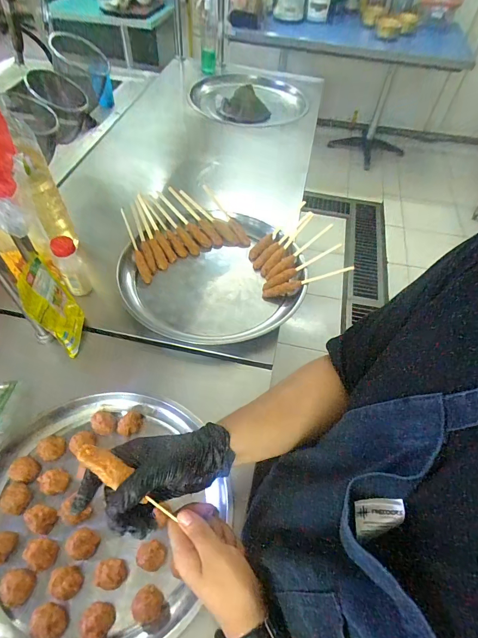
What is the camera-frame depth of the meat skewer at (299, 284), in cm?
77.4
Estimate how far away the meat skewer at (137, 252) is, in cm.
81.8
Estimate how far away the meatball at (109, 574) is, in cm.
47.7
